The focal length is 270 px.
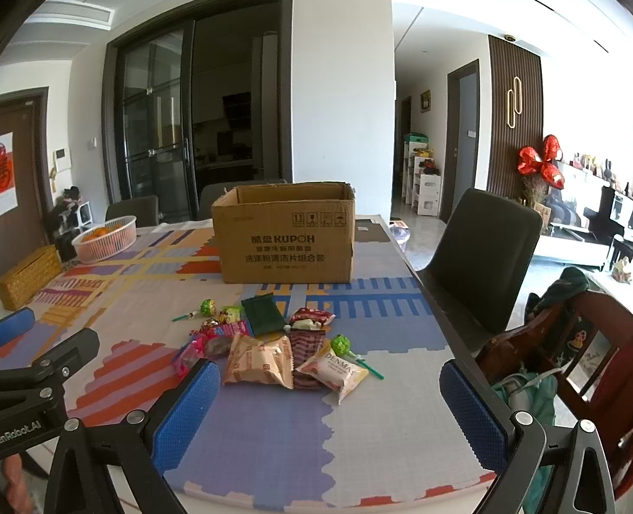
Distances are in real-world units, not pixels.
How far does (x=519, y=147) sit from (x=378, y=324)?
106.44 inches

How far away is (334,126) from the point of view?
1.43 metres

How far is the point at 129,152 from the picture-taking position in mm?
1651

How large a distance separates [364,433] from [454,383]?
17.1cm

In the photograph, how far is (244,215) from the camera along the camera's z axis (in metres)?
0.41

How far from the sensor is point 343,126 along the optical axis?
1.43 m

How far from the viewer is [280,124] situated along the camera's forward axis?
1.47 m

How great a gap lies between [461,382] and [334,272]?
377 millimetres

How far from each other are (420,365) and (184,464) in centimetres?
28.0

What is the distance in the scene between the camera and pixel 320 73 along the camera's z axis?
4.248 ft

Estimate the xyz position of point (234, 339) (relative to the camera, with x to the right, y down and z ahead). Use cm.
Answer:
(-10.0, 9.8, 30.1)

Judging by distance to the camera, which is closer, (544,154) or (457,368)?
(457,368)

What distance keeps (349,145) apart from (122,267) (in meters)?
1.32

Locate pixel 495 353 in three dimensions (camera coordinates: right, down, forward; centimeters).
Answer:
(30.1, 15.7, 35.5)

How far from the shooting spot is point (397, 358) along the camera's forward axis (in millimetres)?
295

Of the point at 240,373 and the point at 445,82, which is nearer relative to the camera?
the point at 240,373

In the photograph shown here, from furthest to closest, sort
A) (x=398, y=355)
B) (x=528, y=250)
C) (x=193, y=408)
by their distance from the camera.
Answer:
(x=528, y=250) → (x=398, y=355) → (x=193, y=408)

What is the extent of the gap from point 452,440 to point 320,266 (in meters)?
0.33

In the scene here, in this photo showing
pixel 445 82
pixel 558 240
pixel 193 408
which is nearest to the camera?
pixel 193 408

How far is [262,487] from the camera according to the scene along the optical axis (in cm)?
15.6

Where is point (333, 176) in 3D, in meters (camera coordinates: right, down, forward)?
(0.099, -0.484, 1.552)

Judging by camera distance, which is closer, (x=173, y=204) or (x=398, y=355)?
(x=398, y=355)

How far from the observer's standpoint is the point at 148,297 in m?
0.44
